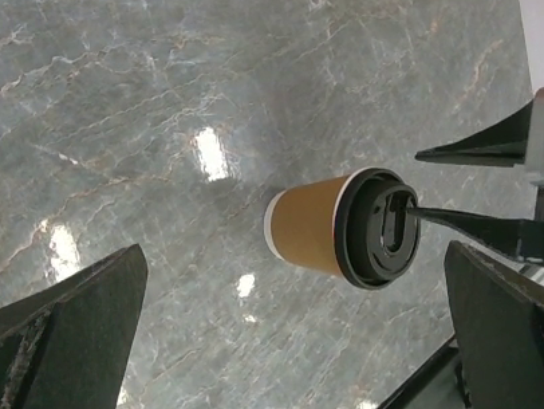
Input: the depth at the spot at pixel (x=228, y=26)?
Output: About 41.4 centimeters.
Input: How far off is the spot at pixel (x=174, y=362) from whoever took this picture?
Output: Its depth is about 38.2 centimeters.
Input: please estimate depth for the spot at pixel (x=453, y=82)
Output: Roughly 64.4 centimeters from the viewpoint.
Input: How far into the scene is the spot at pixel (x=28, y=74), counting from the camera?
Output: Maybe 31.7 centimeters.
